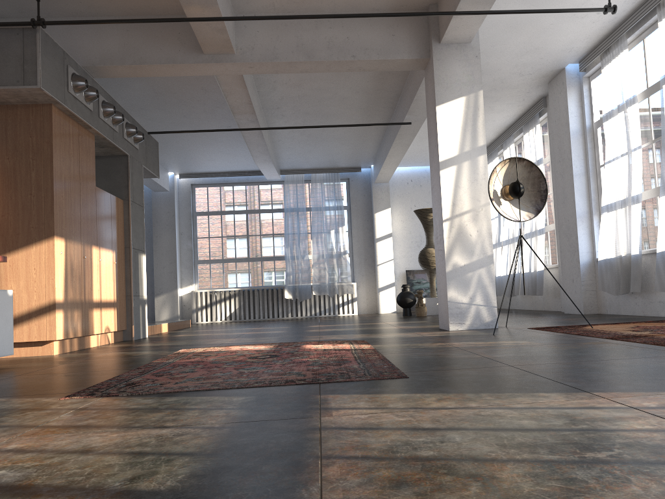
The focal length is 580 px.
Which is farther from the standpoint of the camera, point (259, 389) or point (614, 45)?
point (614, 45)

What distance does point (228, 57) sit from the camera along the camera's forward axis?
6971 mm

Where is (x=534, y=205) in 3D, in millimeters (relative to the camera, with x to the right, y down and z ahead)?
(1995, -636, 6479)

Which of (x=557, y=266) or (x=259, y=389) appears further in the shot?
(x=557, y=266)

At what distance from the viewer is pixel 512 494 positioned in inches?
48.3

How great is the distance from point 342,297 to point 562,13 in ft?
30.8

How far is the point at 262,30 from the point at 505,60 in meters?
3.91

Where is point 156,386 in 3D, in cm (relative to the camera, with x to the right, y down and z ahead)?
(-110, 69, 317)

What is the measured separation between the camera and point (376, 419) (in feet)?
6.75

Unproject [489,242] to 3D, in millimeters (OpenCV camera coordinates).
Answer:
(1579, -239, 6864)

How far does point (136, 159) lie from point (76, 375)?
554cm

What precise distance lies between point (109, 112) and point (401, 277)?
31.8 ft

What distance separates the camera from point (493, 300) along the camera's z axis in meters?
6.82

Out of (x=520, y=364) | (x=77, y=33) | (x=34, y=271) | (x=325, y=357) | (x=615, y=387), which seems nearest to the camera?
(x=615, y=387)

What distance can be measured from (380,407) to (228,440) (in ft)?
2.16

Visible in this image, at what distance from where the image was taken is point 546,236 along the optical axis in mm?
11506

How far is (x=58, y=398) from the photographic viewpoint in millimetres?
2963

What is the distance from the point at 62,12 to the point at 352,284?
10.1 meters

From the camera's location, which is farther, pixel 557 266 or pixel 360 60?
pixel 557 266

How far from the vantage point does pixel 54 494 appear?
139 cm

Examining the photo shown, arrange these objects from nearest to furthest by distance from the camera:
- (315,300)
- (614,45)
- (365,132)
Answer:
(614,45)
(365,132)
(315,300)

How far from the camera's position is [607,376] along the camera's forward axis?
2755 millimetres

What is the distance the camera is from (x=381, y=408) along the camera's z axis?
226 centimetres
